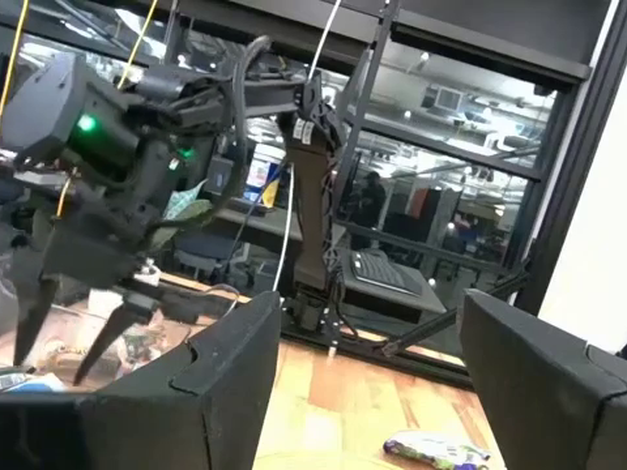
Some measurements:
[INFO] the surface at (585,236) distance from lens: 337.8 cm
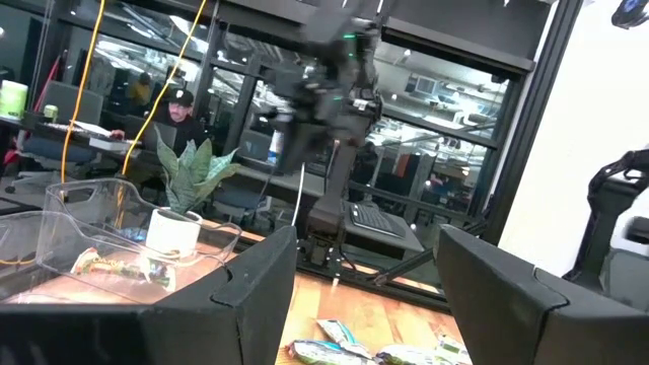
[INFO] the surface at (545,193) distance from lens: 77.5 cm
